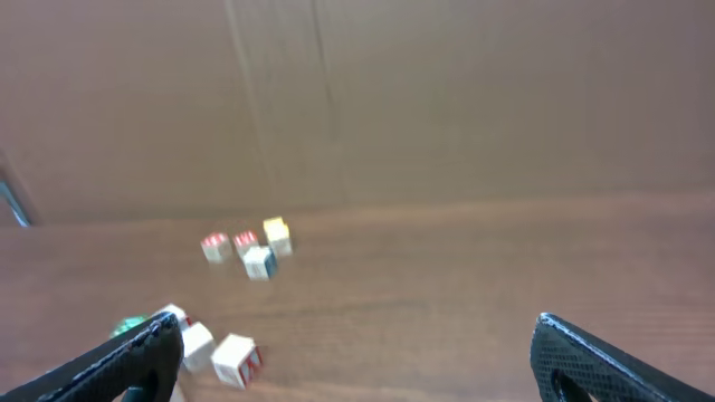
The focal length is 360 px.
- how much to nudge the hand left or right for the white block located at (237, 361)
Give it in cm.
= left by 10.7
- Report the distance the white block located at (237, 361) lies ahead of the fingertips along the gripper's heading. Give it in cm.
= 16.4
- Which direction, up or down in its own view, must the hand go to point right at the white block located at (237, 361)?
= down
